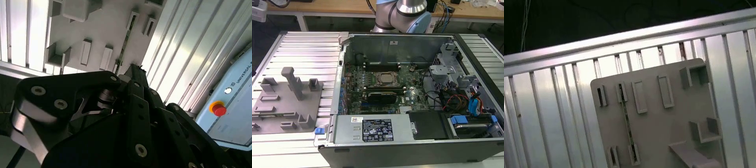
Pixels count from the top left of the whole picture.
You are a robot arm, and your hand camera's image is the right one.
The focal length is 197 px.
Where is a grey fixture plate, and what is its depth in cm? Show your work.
Pixel: (667, 131)
Edge pixels: (603, 143), (719, 120)
Size in pixels = √((719 - 603)² + (143 - 120)²) = 118 px
Actual size ≈ 20.0 cm
Depth = focal length × actual size / size in pixels = 197 × 20.0 / 118 = 33.4 cm
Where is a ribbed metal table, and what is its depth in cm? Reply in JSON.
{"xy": [558, 146], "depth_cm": 36.2}
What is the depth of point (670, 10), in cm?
117.1
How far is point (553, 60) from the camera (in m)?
0.356
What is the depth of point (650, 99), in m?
0.350
